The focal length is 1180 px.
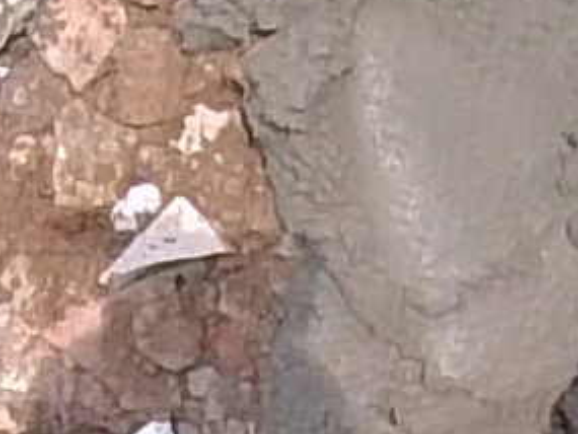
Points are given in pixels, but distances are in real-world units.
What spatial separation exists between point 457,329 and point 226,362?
0.125 meters

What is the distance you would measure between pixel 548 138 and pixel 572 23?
0.056m

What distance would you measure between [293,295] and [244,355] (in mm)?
45

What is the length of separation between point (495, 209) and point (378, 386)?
0.103 m

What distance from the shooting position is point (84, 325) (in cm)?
60.8

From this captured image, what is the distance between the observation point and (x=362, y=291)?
1.858 ft

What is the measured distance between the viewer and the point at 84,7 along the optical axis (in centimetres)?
60.3

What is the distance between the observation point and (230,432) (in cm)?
63.0

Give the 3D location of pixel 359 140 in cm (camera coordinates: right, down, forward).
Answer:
(3.3, -3.6, 56.2)

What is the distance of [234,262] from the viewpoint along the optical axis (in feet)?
1.980

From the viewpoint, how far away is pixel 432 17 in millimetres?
573

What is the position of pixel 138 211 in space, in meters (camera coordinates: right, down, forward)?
(-0.078, -0.003, 0.612)

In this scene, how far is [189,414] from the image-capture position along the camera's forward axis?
62.2 cm

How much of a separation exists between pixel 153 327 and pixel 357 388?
4.23 inches

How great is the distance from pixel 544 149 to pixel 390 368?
0.128 metres

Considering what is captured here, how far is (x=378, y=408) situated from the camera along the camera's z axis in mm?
584

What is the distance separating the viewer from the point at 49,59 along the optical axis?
0.610 metres

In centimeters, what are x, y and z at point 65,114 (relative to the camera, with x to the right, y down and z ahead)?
(-11.7, -5.4, 61.3)
